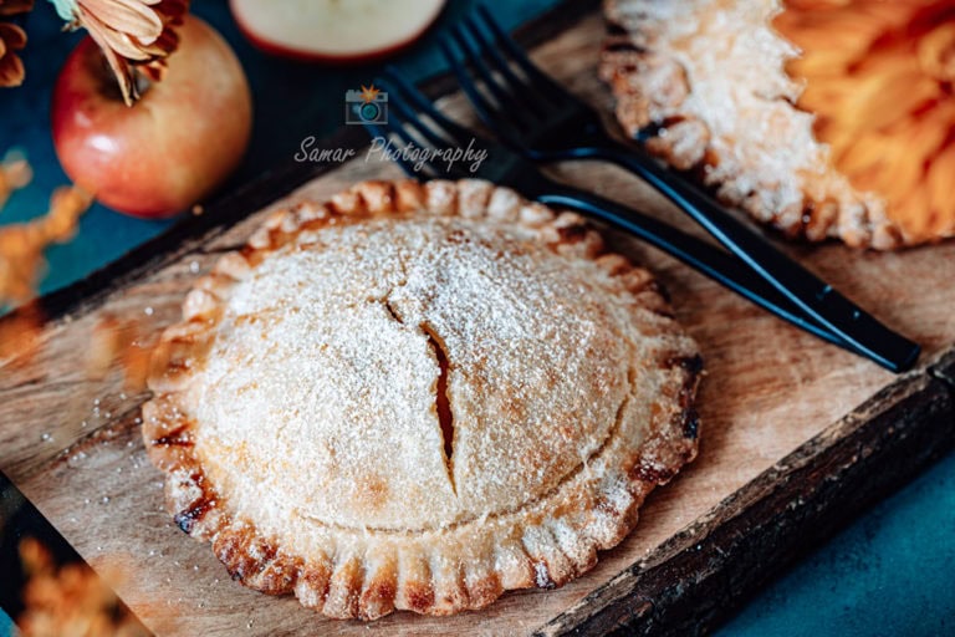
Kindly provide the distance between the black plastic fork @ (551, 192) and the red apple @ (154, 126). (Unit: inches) ~5.0in
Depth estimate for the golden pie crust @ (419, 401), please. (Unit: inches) Its depth is about 15.9in.
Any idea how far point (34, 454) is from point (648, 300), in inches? About 7.3in, straight-line.
